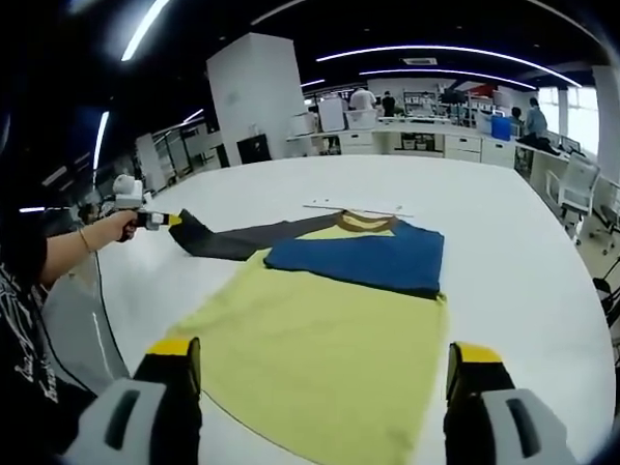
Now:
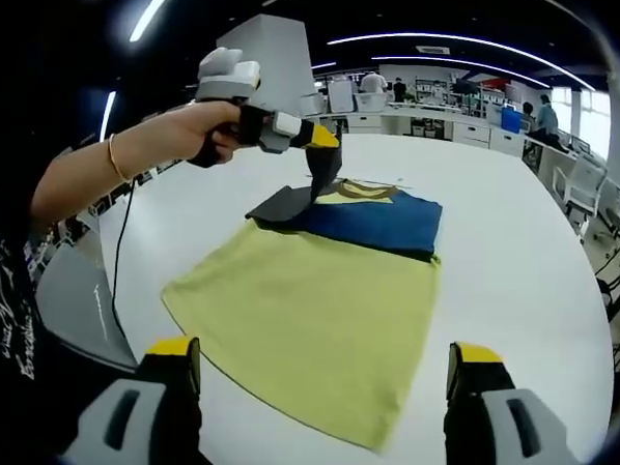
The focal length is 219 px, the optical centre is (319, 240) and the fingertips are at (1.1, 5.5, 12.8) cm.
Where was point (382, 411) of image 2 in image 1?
[396, 451]
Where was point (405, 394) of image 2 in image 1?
[417, 432]
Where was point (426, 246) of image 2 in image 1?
[432, 284]
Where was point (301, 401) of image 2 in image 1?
[315, 444]
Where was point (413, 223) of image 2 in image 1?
[416, 258]
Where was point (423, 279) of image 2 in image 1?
[430, 318]
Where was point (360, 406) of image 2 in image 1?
[374, 447]
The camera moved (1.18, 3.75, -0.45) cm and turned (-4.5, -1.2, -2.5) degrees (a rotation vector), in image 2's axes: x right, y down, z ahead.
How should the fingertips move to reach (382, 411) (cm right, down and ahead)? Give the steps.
Same point in image 1: (396, 451)
Lens distortion: too large to triangulate
Depth by eye ≈ 13.7 cm
Right of the camera ≈ 5.3 cm
Down from the camera ≈ 14.6 cm
Offset = (right, down, depth) − fingertips = (5.3, 14.6, 13.7) − (1.1, 5.5, 12.8) = (4.2, 9.1, 0.9) cm
Would closing now pinch that exact spot? no
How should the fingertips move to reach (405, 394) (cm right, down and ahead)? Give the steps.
Same point in image 1: (417, 432)
Lens distortion: too large to triangulate
Depth by eye ≈ 14.6 cm
Right of the camera ≈ 7.6 cm
Down from the camera ≈ 13.5 cm
Offset = (right, down, depth) − fingertips = (7.6, 13.5, 14.6) − (1.1, 5.5, 12.8) = (6.5, 8.0, 1.8) cm
Would closing now pinch that exact spot? no
